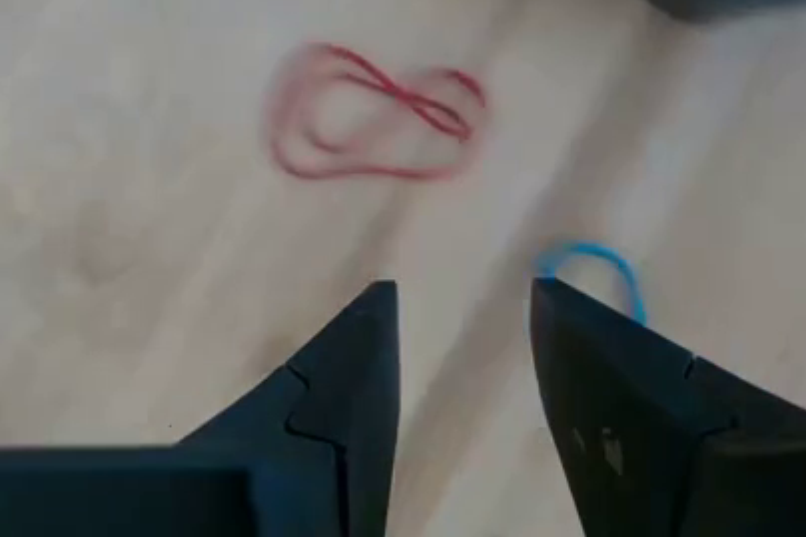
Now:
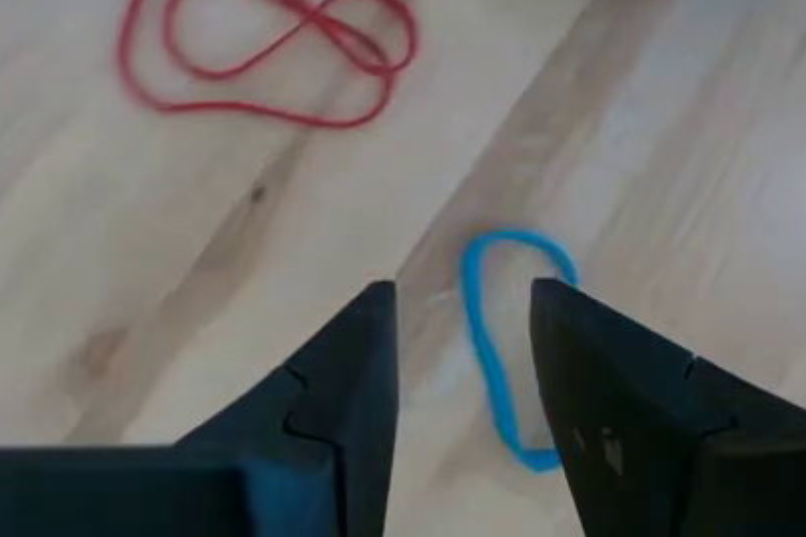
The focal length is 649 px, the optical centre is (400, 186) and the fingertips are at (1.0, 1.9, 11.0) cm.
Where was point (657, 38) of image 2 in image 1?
[688, 76]
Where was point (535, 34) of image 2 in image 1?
[582, 87]
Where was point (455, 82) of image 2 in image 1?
[520, 133]
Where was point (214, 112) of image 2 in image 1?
[341, 176]
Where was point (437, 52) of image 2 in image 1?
[504, 112]
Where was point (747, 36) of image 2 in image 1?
[771, 65]
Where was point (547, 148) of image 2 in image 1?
[602, 176]
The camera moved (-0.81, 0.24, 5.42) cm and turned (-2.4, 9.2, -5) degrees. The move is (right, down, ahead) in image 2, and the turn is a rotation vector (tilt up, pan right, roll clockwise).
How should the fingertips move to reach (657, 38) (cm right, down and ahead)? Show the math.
Match in image 1: (688, 76)
Lens distortion: small
With the camera's turn undone = (688, 76) rotated by (2.4, -9.2, 5) degrees = (581, 75)
Parallax in x = 581 - 657 = -76 px
Pixels from centre = 581 - 400 = 181 px
Depth = (focal length * move right - pixels from centre * move ahead) / parallax = (649 * (-0.81) - 181 * 5.42) / (-76) = (-525.69 - 981.02) / (-76) = -1506.71 / (-76) = 19.8 cm
Right of the camera = (x - centre x) * depth / focal length = (657 - 400) * 19.8 / 649 = 7.8 cm
Down from the camera = (y - centre y) * depth / focal length = (38 - 186) * 19.8 / 649 = -4.5 cm
From the fingertips = (right, down, depth) - fingertips = (7.8, -4.5, 19.8) - (1.0, 1.9, 11.0) = (6.8, -6.4, 8.8) cm
Between the fingers? no
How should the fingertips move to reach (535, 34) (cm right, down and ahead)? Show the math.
Match in image 1: (582, 87)
Lens distortion: small
With the camera's turn undone = (582, 87) rotated by (2.4, -9.2, 5) degrees = (483, 74)
Parallax in x = 483 - 535 = -52 px
Pixels from centre = 483 - 400 = 83 px
Depth = (focal length * move right - pixels from centre * move ahead) / parallax = (649 * (-0.81) - 83 * 5.42) / (-52) = (-525.69 - 449.86) / (-52) = -975.55 / (-52) = 18.8 cm
Right of the camera = (x - centre x) * depth / focal length = (535 - 400) * 18.8 / 649 = 3.9 cm
Down from the camera = (y - centre y) * depth / focal length = (34 - 186) * 18.8 / 649 = -4.4 cm
From the fingertips = (right, down, depth) - fingertips = (3.9, -4.4, 18.8) - (1.0, 1.9, 11.0) = (2.9, -6.3, 7.8) cm
Between the fingers? no
